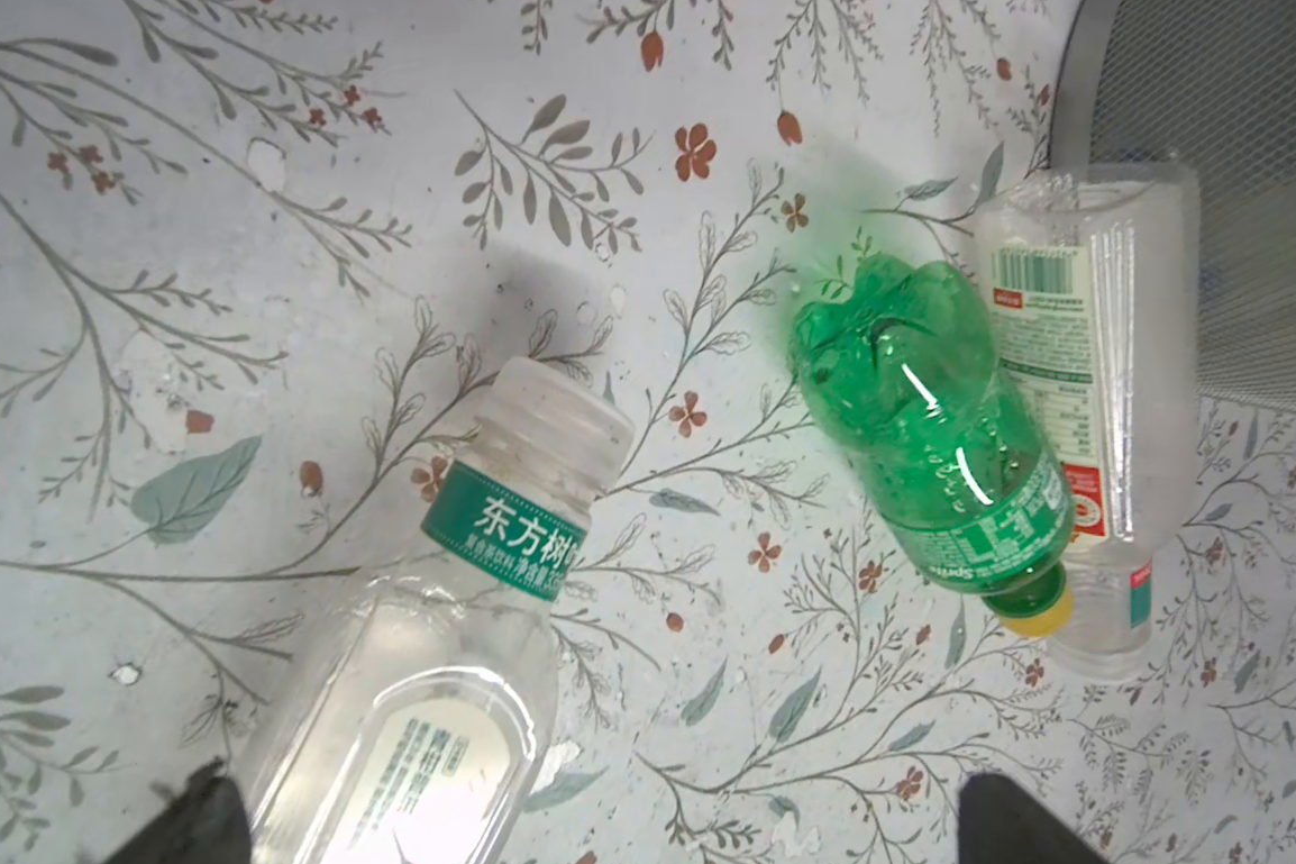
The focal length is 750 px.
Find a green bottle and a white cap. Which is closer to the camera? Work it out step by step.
Green bottle: at (912, 397), depth ≈ 22.5 cm
White cap: at (537, 406), depth ≈ 18.5 cm
Comparison: 18.5 < 22.5
Answer: white cap
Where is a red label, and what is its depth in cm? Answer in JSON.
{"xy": [1092, 523], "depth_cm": 28.6}
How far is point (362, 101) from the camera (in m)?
0.194
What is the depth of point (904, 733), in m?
0.332
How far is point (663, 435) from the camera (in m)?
0.251
